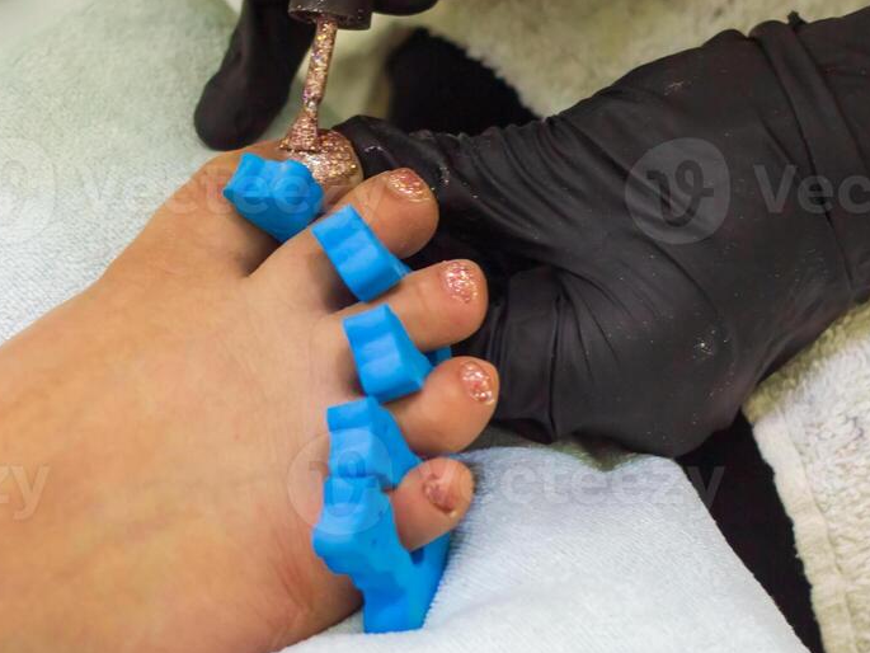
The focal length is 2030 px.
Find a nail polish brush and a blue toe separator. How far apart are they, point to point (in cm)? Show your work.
Nail polish brush: at (332, 14), depth ≈ 45.2 cm
Blue toe separator: at (361, 419), depth ≈ 42.7 cm
Offset across the image ≈ 8.8 cm
Depth offset = 45.2 − 42.7 = 2.5 cm
Straight-line distance = √(offset across the image² + depth offset²) = √(8.8² + 2.5²) = 9.1 cm
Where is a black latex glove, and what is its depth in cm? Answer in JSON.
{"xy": [689, 225], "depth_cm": 44.6}
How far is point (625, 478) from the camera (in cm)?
45.2
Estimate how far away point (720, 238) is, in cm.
44.3
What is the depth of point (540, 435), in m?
0.457
